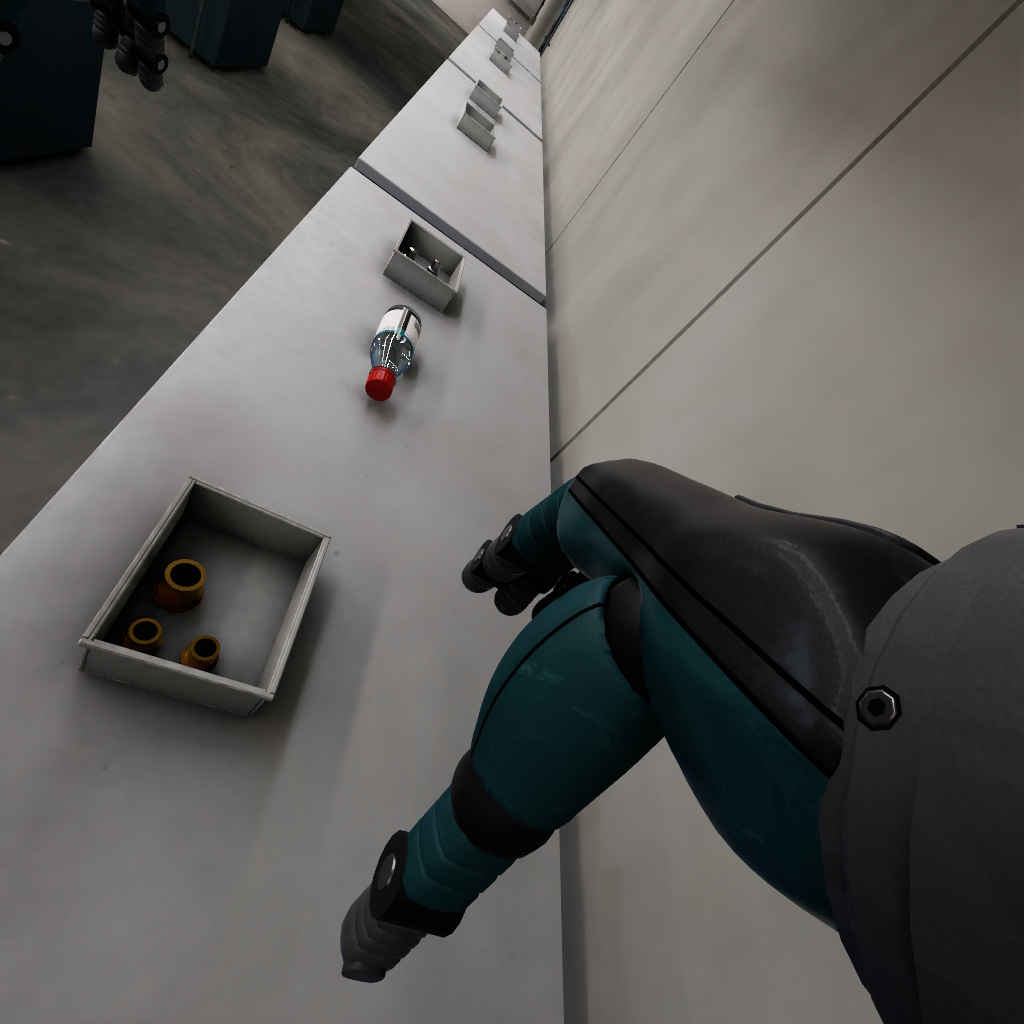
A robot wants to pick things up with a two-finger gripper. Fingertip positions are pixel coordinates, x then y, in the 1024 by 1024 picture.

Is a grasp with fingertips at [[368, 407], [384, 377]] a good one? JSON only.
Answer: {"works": true}

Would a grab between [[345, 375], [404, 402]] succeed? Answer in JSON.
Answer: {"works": true}

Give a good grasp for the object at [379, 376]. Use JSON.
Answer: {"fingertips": [[355, 379], [393, 402]]}

